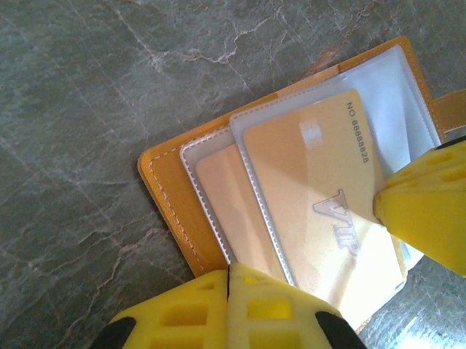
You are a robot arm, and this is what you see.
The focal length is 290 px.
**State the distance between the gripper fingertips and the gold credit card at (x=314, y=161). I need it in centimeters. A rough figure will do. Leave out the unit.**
6

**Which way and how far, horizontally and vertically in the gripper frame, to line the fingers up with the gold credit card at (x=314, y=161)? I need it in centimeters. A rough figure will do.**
right: 3; up: 3

